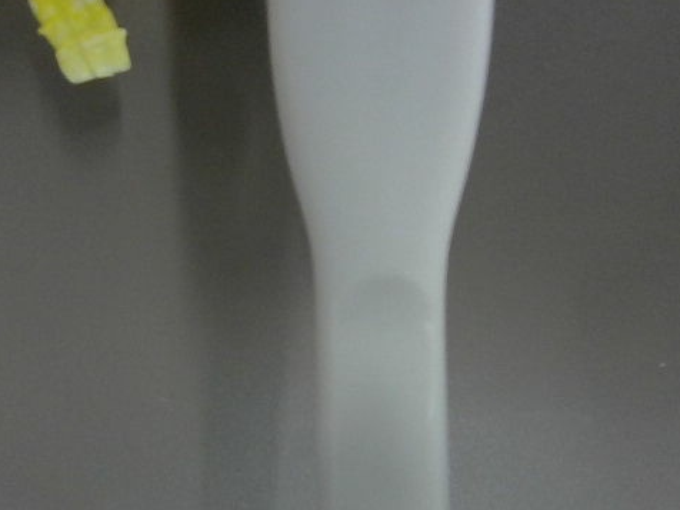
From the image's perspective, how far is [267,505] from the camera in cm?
22.8

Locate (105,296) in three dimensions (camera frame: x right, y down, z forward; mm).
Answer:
(-73, 13, 204)

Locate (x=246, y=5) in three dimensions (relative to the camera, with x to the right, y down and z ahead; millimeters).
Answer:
(-26, -71, 185)

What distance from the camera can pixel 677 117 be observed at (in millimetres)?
205

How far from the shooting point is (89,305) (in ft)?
0.668

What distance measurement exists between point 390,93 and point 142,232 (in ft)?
0.359

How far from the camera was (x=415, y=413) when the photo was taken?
0.128m

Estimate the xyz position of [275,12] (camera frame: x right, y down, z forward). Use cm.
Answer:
(-1.2, -4.6, 12.5)

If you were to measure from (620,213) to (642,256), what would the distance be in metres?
0.017

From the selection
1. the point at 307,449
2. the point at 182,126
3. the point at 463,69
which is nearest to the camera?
the point at 463,69

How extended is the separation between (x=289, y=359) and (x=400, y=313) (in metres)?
0.095

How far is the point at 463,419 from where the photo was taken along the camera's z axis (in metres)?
0.226

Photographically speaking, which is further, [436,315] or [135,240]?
[135,240]

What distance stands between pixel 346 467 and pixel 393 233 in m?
0.047

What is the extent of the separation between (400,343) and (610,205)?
11.7cm

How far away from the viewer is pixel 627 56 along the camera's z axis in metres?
0.199

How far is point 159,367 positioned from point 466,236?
107 millimetres

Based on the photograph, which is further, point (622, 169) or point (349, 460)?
point (622, 169)

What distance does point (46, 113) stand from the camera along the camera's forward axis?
0.616 feet

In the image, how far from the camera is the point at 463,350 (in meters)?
0.219

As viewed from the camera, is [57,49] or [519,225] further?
[519,225]

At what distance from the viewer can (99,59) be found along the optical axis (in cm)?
16.0

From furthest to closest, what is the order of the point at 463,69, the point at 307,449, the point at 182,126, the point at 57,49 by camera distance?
the point at 307,449 → the point at 182,126 → the point at 57,49 → the point at 463,69
